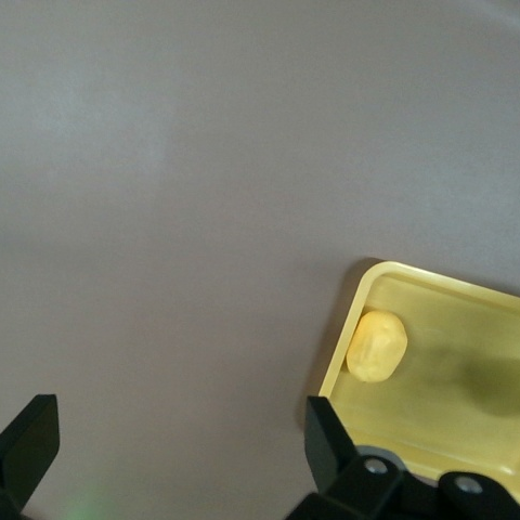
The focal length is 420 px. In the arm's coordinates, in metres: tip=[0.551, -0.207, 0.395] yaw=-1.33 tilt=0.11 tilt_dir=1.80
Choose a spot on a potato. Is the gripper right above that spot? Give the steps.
Potato: at (377, 346)
Spot straight below the gripper: (233, 285)
Gap right in the picture ≈ 0.176 m
Gap up in the picture ≈ -0.070 m
Picture right, in the arm's axes = (cos(yaw), sin(yaw)) = (cos(-1.33), sin(-1.33)) = (0.238, -0.971)
Picture up, in the arm's axes = (-sin(yaw), cos(yaw)) = (0.971, 0.238)
Move = gap right · picture right + gap up · picture up = 0.176 · (0.238, -0.971) + (-0.070) · (0.971, 0.238) = (-0.026, -0.188) m
Goal = tip + move = (0.551, -0.207) + (-0.026, -0.188) = (0.525, -0.395) m
Length of the move = √((-0.026)² + (-0.188)²) = 0.190 m
Lined up (within 0.02 m)? 0.190 ≥ 0.02, so no
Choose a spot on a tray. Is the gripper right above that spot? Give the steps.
Tray: at (337, 368)
Spot straight below the gripper: (233, 285)
Gap right in the picture ≈ 0.134 m
Gap up in the picture ≈ -0.108 m
Picture right, in the arm's axes = (cos(yaw), sin(yaw)) = (cos(-1.33), sin(-1.33)) = (0.238, -0.971)
Picture up, in the arm's axes = (-sin(yaw), cos(yaw)) = (0.971, 0.238)
Move = gap right · picture right + gap up · picture up = 0.134 · (0.238, -0.971) + (-0.108) · (0.971, 0.238) = (-0.073, -0.156) m
Goal = tip + move = (0.551, -0.207) + (-0.073, -0.156) = (0.478, -0.363) m
Length of the move = √((-0.073)² + (-0.156)²) = 0.172 m
Lined up (within 0.02 m)? 0.172 ≥ 0.02, so no
